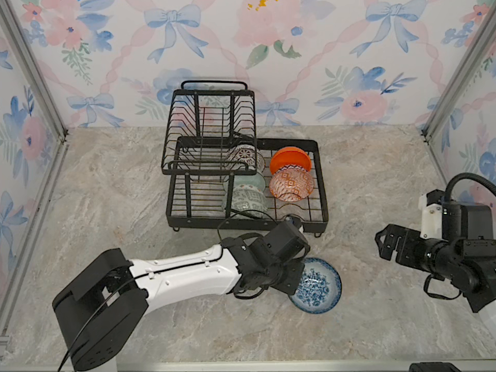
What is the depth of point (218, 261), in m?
0.58
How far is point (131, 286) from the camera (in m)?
0.48
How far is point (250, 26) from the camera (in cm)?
99.8
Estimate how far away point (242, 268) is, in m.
0.59
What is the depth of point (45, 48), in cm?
103.7
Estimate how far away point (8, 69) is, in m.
0.98
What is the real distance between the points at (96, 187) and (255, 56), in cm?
57.4
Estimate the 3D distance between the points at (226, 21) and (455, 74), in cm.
66.9
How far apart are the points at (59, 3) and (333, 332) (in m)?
1.00
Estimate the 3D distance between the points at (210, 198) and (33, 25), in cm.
63.9
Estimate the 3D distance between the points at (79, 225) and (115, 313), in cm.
62.3
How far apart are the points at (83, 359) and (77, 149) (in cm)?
83.8
